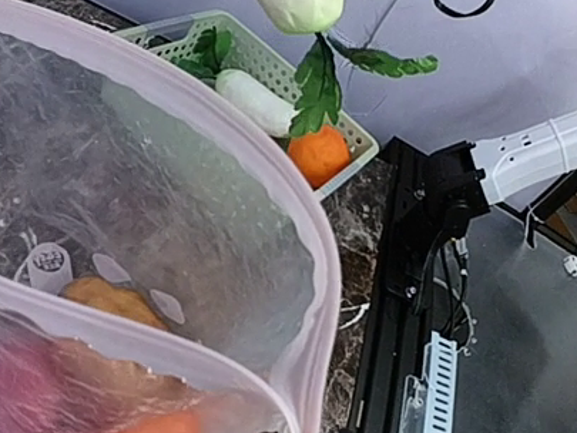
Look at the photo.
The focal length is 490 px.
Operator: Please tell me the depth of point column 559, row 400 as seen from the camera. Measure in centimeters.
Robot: 57.4 centimeters.
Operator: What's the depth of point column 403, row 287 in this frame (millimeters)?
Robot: 572 millimeters.
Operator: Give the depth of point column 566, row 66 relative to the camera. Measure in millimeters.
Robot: 625 millimeters.
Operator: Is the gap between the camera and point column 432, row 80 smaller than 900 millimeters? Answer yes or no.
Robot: Yes.
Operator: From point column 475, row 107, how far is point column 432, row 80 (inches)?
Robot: 3.3 inches.
